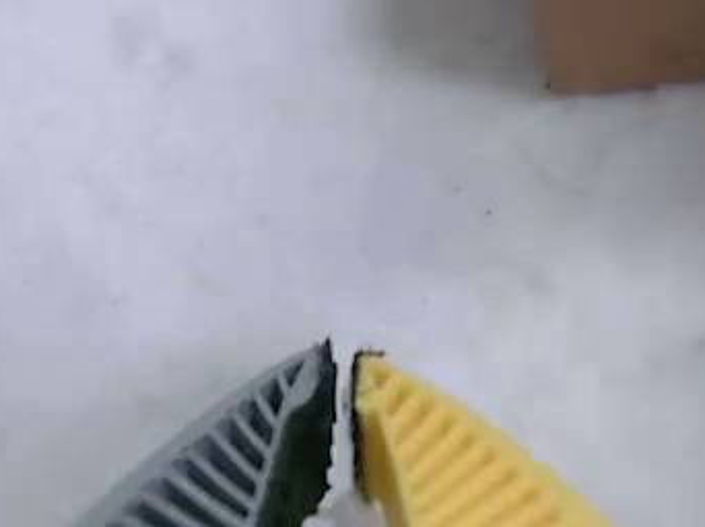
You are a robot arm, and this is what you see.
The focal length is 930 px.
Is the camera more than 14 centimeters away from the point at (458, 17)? Yep
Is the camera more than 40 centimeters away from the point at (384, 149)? Nope
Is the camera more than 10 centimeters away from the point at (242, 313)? Yep
